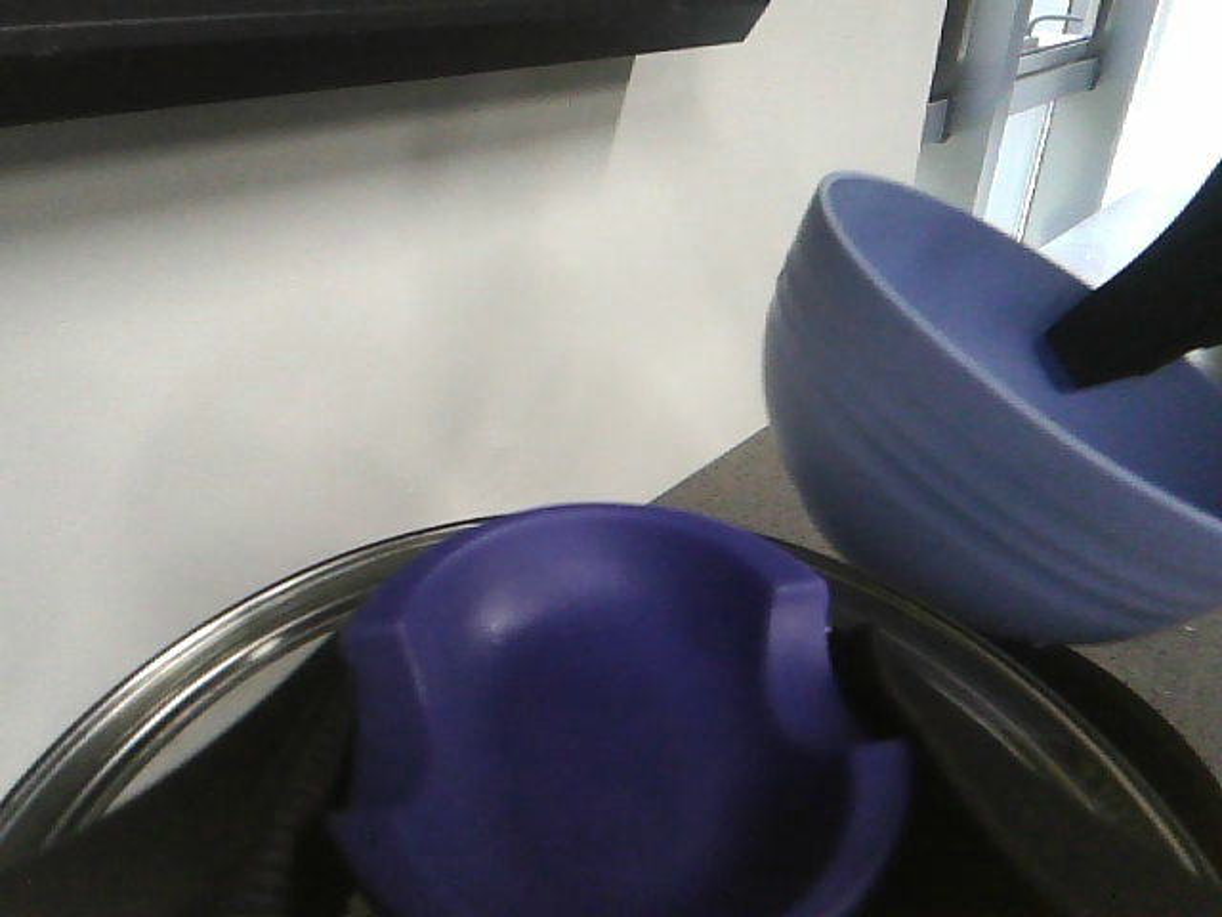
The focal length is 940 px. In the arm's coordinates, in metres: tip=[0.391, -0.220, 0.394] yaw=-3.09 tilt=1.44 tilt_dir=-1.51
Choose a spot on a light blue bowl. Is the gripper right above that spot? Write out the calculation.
Light blue bowl: pixel (1041, 511)
Spot straight below the gripper: (609, 687)
Error right in the image ≈ 0.089 m
Error up in the image ≈ 0.076 m
Image right, in the arm's axes = (cos(yaw), sin(yaw)) = (cos(-3.09), sin(-3.09)) = (-0.999, -0.052)
Image up, in the arm's axes = (-sin(yaw), cos(yaw)) = (0.052, -0.999)
Move = error right × image right + error up × image up = 0.089 × (-0.999, -0.052) + 0.076 × (0.052, -0.999) = (-0.085, -0.081) m
New position = tip + move = (0.391, -0.220) + (-0.085, -0.081) = (0.306, -0.301) m
Distance to move = √((-0.085)² + (-0.081)²) = 0.117 m
Lined up (within 0.02 m)? 0.117 ≥ 0.02, so no
